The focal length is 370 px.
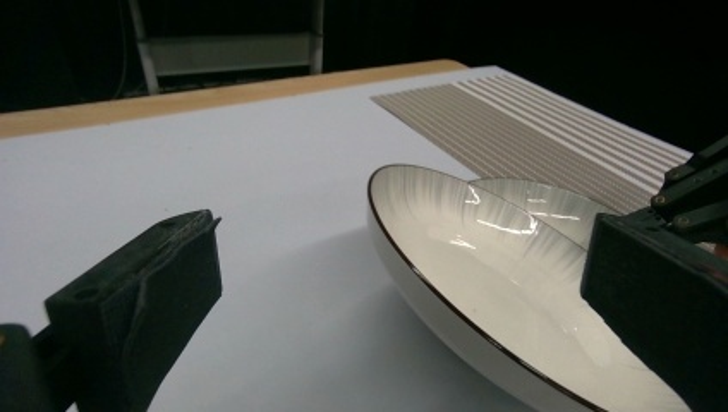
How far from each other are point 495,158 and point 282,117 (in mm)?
238

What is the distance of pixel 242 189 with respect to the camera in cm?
30.9

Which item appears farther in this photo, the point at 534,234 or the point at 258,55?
the point at 258,55

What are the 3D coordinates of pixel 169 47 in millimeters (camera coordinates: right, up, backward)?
(-763, 624, -1447)

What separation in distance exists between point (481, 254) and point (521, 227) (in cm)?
3.7

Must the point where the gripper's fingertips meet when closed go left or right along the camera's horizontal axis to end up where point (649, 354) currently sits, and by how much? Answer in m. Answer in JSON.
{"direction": "right", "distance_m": 0.047}

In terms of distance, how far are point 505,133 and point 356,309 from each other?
0.319 meters

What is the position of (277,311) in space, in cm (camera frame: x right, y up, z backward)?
(-5.2, -6.3, -22.4)

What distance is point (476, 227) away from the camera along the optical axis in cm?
27.2

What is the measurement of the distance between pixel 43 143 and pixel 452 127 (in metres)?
0.408

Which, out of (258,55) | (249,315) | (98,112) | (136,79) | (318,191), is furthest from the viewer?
(258,55)

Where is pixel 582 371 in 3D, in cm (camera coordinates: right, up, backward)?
(12.0, -9.1, -20.3)

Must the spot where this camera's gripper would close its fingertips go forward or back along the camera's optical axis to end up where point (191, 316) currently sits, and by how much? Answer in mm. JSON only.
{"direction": "back", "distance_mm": 38}

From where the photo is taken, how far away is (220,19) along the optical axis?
1498mm

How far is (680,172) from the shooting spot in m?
0.232

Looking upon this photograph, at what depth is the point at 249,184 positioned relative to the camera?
1.037 feet

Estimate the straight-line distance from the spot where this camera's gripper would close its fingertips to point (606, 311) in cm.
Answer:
5.7

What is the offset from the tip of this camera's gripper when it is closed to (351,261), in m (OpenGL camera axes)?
(-0.019, -0.031, -0.149)

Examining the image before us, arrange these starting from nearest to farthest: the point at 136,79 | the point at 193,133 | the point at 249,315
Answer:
the point at 249,315 < the point at 193,133 < the point at 136,79

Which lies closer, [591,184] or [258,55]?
[591,184]

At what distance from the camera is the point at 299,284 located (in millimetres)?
242

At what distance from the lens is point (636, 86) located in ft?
2.552

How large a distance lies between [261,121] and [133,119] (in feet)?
0.448

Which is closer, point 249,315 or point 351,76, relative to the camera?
point 249,315

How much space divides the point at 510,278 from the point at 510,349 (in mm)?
57

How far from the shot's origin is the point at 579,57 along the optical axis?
0.886 metres

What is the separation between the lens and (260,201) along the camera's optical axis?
300 mm
